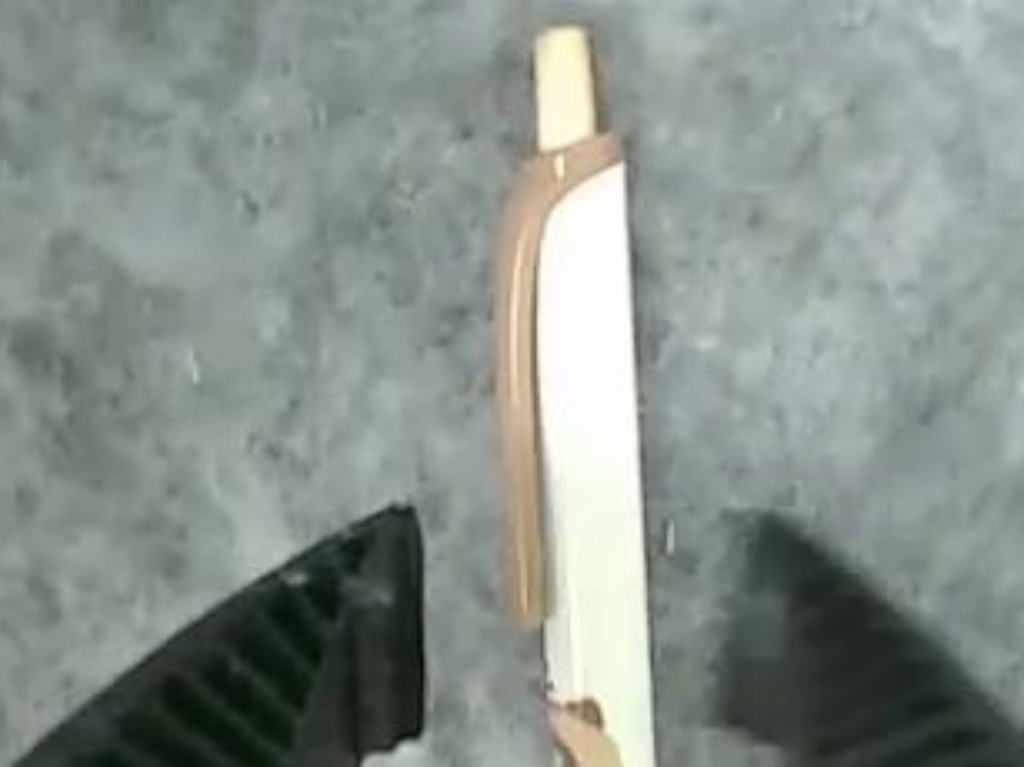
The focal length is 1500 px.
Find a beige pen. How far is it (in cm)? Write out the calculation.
Position in the image: (578, 325)
Endpoints: (508, 578), (644, 571)
Size in the image = sqrt((644 - 508)**2 + (578 - 571)**2) = 136 px
True size ~ 1.4 cm
Depth = focal length * true size / size in the image = 1500 * 1.4 / 136 = 15.4 cm
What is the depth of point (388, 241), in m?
0.153
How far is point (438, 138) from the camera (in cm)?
15.2
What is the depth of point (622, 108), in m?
0.154
